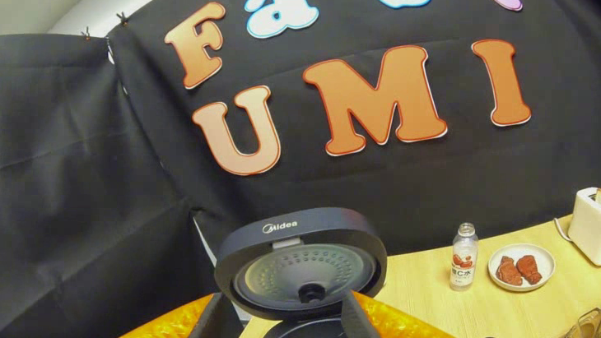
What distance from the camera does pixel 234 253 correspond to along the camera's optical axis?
0.864 feet

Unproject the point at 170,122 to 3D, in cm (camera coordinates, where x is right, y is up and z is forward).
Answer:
(-51.8, 22.5, 95.4)

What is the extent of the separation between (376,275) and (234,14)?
0.905 metres

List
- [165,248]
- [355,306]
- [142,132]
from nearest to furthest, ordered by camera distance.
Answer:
[355,306], [165,248], [142,132]

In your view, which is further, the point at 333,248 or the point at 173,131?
the point at 173,131

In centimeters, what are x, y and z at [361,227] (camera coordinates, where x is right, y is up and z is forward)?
(6.3, -6.6, 25.7)

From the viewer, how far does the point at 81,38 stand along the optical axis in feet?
2.351

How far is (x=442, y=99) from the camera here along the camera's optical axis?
0.601 m

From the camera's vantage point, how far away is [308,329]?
1.175 feet

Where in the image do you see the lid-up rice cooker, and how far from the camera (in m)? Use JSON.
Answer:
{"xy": [308, 319], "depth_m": 0.376}

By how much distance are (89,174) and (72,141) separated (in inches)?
5.80

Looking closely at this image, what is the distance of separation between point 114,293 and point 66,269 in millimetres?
177

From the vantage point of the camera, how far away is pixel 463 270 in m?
0.458

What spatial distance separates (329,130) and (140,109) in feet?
2.596

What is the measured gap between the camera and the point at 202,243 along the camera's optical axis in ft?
3.467

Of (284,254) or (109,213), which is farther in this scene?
(109,213)

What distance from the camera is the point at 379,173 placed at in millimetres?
720

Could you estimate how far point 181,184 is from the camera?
1.013m
